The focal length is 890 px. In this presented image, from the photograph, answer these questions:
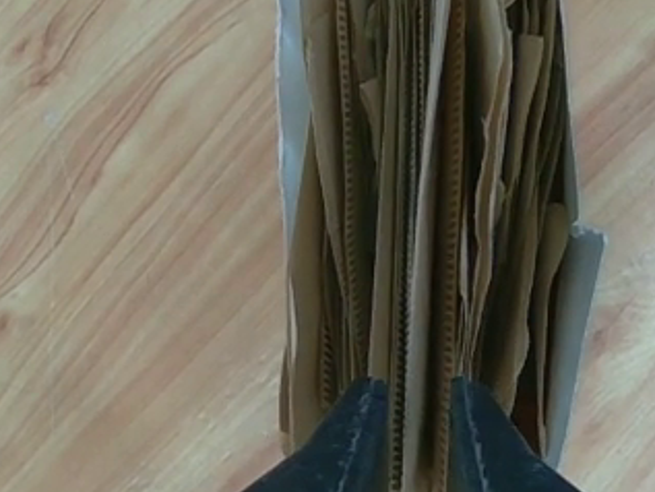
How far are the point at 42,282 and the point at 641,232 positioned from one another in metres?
0.226

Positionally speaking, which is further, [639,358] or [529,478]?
[639,358]

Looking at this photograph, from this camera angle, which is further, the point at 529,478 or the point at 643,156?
the point at 643,156

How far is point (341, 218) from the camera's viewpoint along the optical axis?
16.8 cm

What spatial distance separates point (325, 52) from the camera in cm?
17.3

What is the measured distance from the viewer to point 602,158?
0.297 metres

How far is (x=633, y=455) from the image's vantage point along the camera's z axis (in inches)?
11.65

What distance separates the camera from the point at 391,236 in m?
0.162

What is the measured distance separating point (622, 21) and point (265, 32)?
0.126m

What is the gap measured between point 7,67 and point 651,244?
0.820 ft

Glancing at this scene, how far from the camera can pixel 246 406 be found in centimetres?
33.4

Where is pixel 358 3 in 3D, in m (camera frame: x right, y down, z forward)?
(0.007, -0.046, 0.172)

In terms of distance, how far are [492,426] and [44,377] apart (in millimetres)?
278

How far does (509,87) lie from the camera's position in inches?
6.08

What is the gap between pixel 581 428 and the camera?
0.301 metres

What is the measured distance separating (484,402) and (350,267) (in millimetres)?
49

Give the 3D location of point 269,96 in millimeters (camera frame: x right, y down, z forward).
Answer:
(-20, -54, 329)

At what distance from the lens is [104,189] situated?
1.139 feet

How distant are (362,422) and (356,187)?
0.202 ft

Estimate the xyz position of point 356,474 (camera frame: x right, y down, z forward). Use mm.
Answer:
(4, 26, 98)
